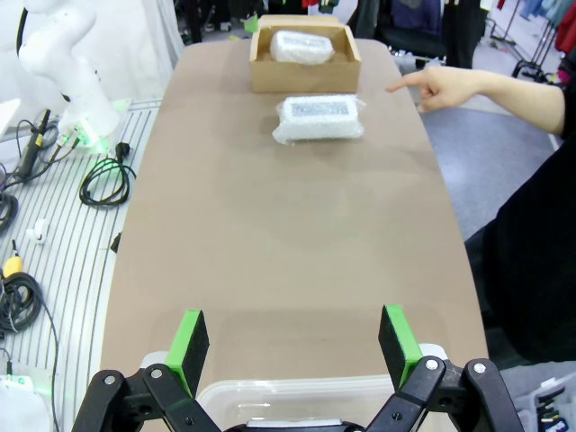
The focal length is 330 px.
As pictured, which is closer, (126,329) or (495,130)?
(126,329)

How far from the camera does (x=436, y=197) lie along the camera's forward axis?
1.857 ft

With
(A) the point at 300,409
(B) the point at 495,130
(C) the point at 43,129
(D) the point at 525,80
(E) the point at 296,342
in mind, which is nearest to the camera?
(A) the point at 300,409

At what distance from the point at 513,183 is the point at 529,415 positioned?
1430 mm

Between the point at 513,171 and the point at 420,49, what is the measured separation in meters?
1.021

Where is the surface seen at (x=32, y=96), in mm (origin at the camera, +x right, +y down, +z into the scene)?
(-1732, -861, 1612)

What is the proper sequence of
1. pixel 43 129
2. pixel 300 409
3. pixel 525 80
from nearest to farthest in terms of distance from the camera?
pixel 300 409, pixel 43 129, pixel 525 80

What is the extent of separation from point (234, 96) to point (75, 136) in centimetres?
48.3

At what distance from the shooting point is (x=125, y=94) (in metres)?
1.844

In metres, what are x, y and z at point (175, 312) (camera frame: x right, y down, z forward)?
(-0.168, 0.133, 0.459)

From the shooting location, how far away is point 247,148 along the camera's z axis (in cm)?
62.3

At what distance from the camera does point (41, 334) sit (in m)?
0.549

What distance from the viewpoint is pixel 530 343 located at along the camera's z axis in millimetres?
490

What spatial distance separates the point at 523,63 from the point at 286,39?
122.13 inches

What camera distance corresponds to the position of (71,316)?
22.73 inches

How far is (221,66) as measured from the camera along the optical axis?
0.780 meters

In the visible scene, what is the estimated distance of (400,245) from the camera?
1.692ft

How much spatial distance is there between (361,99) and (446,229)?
1.187ft

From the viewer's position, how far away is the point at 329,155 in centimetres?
61.3

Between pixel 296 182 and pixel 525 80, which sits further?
pixel 525 80

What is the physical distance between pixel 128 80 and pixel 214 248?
1792mm

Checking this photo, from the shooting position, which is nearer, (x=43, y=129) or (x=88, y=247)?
(x=88, y=247)

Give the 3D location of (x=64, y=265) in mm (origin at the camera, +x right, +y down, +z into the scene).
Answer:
(-524, 97, 638)
